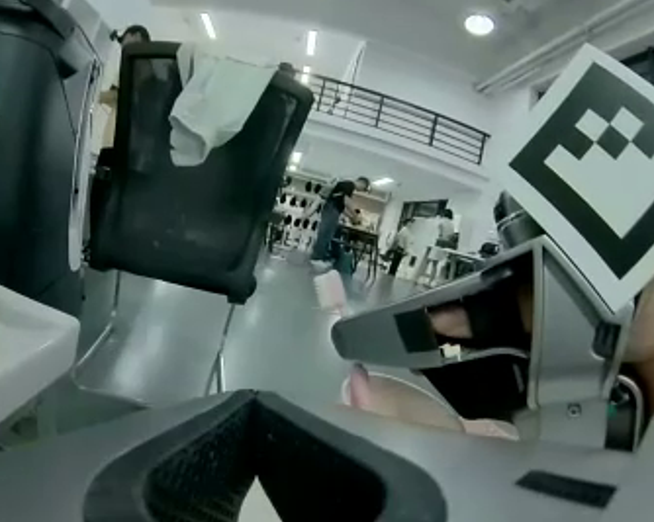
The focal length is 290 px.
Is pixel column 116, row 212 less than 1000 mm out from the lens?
yes
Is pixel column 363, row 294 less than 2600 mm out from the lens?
no
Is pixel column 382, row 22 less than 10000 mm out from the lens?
yes
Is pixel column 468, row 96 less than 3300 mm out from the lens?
no
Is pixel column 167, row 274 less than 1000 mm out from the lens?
yes
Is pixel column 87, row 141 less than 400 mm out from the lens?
no
